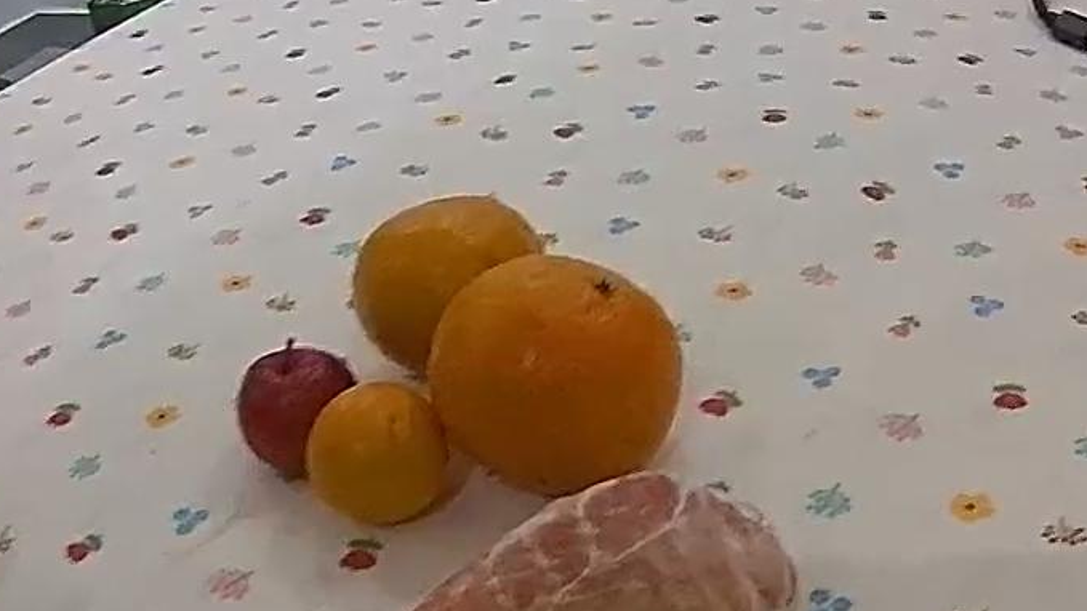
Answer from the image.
Input: Suppose the round fruit at column 557, row 370 and the red fruit at column 282, row 392 switched positions. On which side of the round fruit at column 557, row 370 would the red fruit at column 282, row 392 then be, right or left?
Output: right
Input: If this photo were rotated a full 360 degrees, would the round fruit at column 557, row 370 end up to the right or left of the red fruit at column 282, row 392?
Output: right
